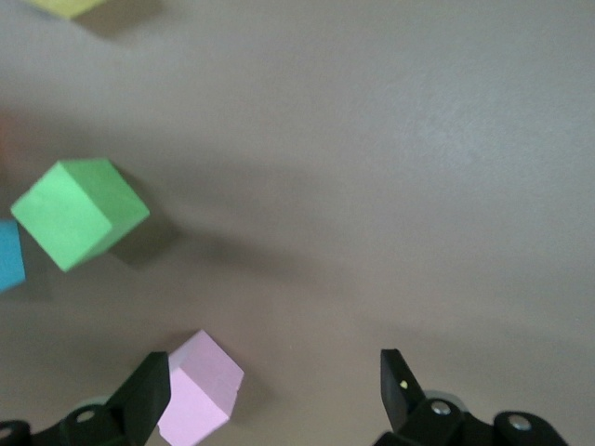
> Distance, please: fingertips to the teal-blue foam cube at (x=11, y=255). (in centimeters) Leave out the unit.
30.2
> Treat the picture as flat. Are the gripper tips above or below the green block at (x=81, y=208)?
below
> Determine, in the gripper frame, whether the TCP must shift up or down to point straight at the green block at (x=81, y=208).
up
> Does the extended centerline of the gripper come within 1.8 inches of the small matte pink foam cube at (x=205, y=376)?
no
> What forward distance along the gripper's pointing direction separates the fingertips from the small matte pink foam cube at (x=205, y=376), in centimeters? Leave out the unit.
12.6
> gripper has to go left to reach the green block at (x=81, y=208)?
yes
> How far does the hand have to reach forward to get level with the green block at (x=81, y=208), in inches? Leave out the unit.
4.2
